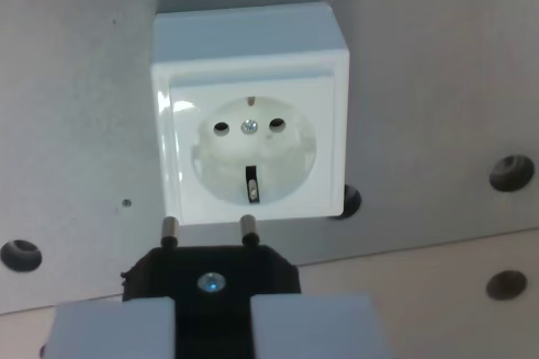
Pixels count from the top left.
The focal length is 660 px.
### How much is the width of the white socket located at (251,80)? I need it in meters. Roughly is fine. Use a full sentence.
Side to side, the width of the white socket located at (251,80) is about 0.06 meters.

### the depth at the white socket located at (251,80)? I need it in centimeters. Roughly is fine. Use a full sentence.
The distance from the camera to the white socket located at (251,80) is 21 centimeters.

